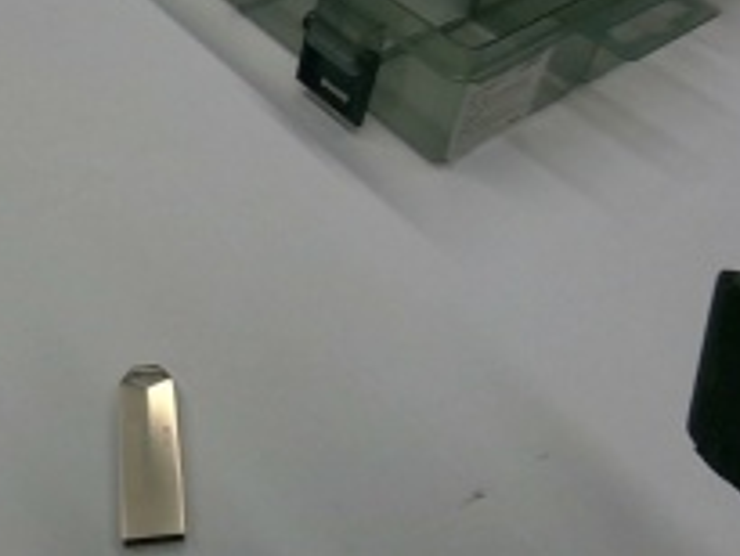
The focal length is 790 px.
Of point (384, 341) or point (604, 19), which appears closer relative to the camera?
point (384, 341)

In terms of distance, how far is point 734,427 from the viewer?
0.091m

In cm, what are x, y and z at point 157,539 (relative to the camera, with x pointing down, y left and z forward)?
(5.1, 4.2, 15.1)

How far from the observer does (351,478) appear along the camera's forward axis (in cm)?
16.7

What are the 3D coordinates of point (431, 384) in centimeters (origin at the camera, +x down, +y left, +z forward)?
(2.4, -1.3, 18.5)

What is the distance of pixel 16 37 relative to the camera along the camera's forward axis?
24.4 centimetres

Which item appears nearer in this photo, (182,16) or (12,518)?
(12,518)

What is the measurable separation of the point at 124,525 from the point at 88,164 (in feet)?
0.351

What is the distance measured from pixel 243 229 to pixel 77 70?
86mm

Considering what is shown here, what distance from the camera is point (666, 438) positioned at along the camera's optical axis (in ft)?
0.611

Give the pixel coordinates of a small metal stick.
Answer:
(146, 460)

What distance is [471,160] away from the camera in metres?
0.234

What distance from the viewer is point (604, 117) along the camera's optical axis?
0.255 m

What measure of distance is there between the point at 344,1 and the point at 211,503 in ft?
0.451

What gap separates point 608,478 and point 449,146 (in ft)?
0.312

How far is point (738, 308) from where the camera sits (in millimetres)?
89

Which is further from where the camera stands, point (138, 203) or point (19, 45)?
point (19, 45)

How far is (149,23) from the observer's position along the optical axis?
0.258m
